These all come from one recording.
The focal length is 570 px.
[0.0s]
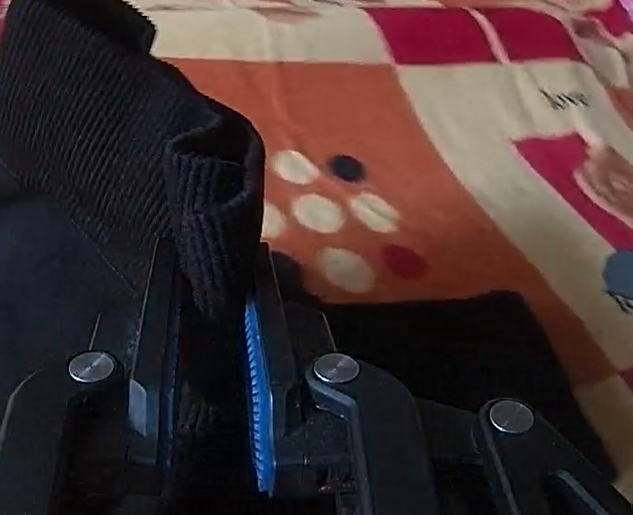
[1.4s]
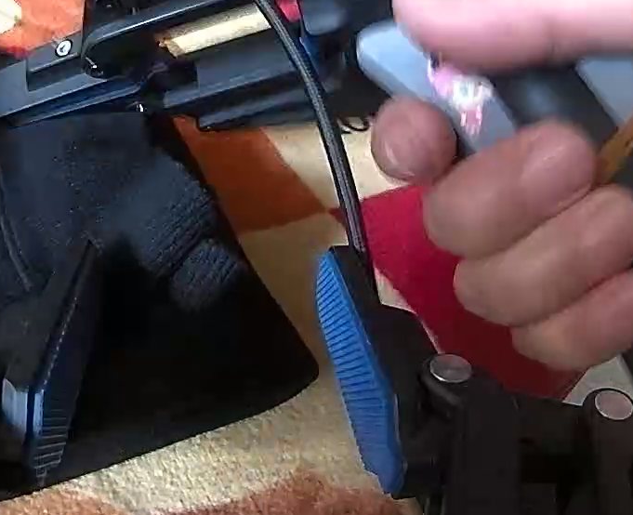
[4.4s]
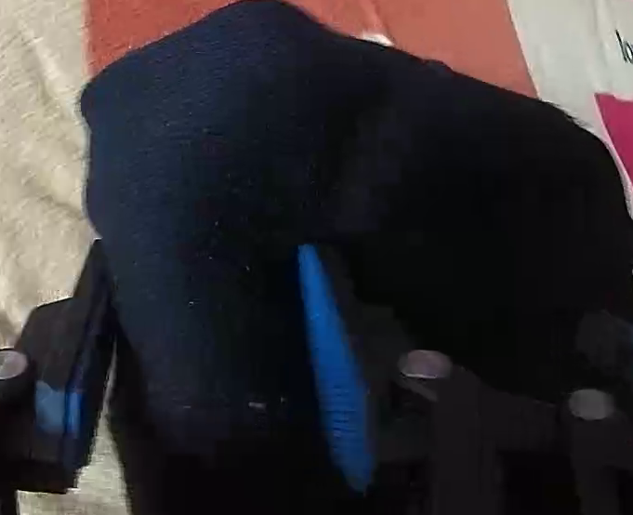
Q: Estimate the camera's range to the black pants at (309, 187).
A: Roughly 11.5 centimeters.
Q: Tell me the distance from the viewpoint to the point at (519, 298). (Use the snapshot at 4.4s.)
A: Roughly 15.5 centimeters.
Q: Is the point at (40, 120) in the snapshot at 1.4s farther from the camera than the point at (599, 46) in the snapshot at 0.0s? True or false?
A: False.
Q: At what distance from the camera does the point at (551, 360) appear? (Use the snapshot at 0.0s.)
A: Roughly 27.2 centimeters.
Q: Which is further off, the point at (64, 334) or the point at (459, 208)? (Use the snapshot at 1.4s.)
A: The point at (459, 208).
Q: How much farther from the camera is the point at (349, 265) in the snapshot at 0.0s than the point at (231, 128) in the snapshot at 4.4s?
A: 23.3 centimeters.
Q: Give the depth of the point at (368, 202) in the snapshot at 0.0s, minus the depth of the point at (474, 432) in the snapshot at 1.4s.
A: 31.4 centimeters.
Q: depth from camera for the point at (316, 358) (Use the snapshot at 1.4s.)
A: Roughly 18.1 centimeters.
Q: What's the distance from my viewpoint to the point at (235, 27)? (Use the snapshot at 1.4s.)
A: Roughly 29.6 centimeters.
